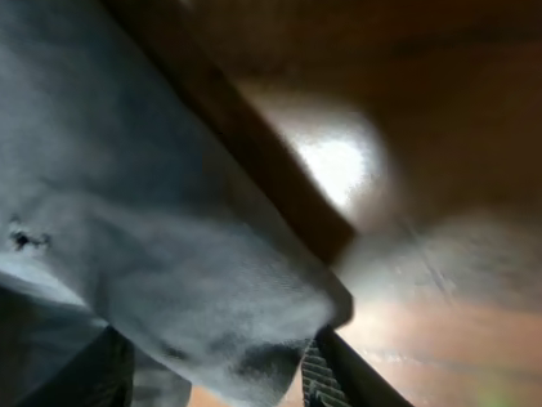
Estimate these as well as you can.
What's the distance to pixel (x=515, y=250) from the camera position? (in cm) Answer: about 7.8 cm
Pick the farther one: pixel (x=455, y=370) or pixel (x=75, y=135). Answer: pixel (x=455, y=370)
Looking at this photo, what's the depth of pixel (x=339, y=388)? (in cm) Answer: about 7.0 cm
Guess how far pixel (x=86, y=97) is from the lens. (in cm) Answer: about 6.6 cm
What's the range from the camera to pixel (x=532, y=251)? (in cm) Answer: about 7.7 cm
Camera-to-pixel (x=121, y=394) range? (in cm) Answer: about 8.0 cm
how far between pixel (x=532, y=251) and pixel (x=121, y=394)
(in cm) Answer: about 8.0 cm
